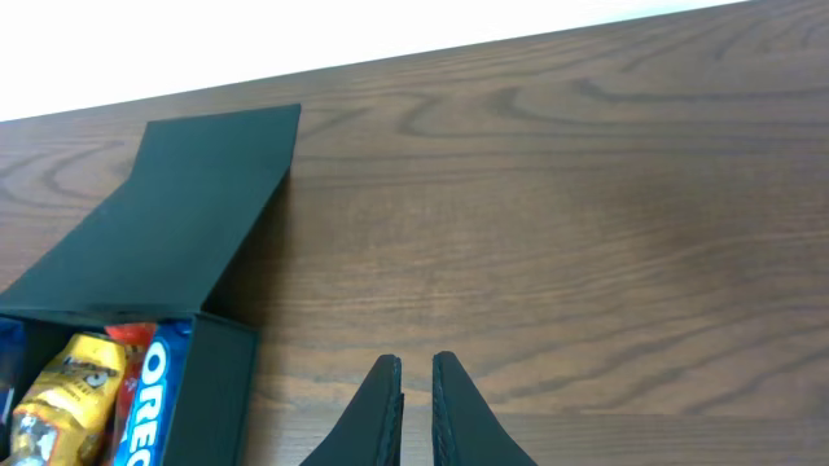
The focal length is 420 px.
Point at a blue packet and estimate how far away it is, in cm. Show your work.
Position in the image: (143, 440)
Edges: (137, 389), (176, 401)
Size in pixels = sqrt((176 - 137)**2 + (401 - 389)**2) = 41 px
Physical size ~ 2.9 cm
Distance from the camera = focal length * physical size / size in pixels = 420 * 2.9 / 41 = 29.7 cm
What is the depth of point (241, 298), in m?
0.38
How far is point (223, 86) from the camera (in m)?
0.50
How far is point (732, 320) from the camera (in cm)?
28.9
